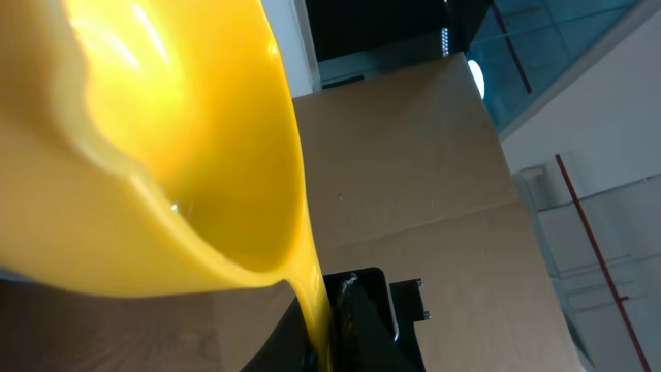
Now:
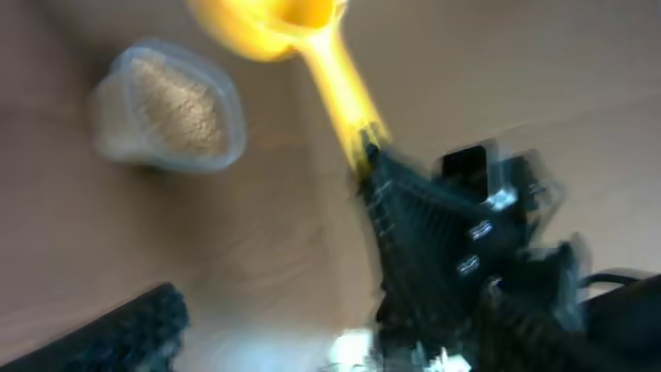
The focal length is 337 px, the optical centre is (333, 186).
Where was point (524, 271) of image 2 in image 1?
moved
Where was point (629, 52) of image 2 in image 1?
[471, 175]
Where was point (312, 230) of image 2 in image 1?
[202, 337]
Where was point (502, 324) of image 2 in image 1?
on the gripper
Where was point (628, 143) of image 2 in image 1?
[481, 246]
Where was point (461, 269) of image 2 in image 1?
moved
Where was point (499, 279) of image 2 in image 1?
moved
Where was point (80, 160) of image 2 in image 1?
out of view
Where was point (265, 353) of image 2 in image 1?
out of view
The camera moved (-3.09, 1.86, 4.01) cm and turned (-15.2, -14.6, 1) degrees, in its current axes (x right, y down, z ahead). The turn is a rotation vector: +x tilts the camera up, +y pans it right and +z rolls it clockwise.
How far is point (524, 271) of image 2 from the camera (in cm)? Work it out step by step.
In image 1: it moved, so can't triangulate
Depth by eye ≈ 16.1 cm
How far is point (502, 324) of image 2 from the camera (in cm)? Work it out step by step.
In image 1: it moves with the camera, so can't triangulate
Depth by eye ≈ 8.3 cm
